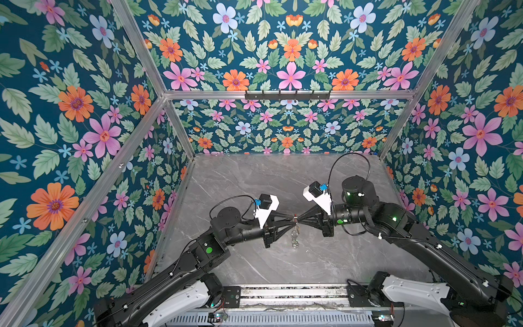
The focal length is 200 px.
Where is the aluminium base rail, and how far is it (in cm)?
(269, 297), 76.9 cm
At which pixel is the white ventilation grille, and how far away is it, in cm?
(233, 319), 71.6 cm
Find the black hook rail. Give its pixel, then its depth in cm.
(263, 97), 93.5 cm
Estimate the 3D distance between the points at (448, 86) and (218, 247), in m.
1.033
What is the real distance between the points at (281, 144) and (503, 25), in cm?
93.3
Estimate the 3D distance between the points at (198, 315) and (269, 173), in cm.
70.4
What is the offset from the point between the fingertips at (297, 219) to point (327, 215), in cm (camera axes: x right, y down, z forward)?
6.9, -2.8, -7.8
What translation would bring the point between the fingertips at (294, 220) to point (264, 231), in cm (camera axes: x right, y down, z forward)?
-8.3, 1.2, -7.1
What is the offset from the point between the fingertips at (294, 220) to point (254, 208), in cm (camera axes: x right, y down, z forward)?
-11.0, -4.9, -7.3
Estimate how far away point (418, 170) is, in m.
0.961
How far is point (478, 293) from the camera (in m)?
0.386
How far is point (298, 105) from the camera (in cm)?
101.4
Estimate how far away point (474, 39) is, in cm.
69.0
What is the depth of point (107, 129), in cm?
66.7
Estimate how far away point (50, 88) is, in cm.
50.4
